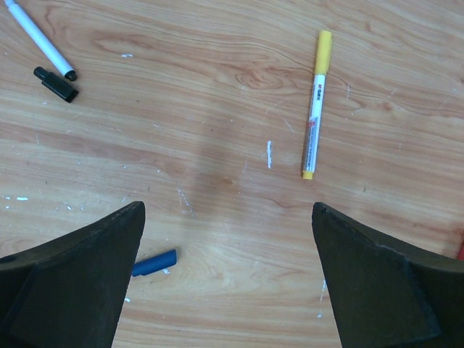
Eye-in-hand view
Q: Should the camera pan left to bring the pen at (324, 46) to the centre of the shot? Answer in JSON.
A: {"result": "no"}
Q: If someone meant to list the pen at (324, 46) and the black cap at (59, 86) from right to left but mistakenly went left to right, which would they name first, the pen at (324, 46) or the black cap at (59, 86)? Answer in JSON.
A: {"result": "the black cap"}
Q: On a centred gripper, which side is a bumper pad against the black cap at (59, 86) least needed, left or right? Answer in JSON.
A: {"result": "right"}
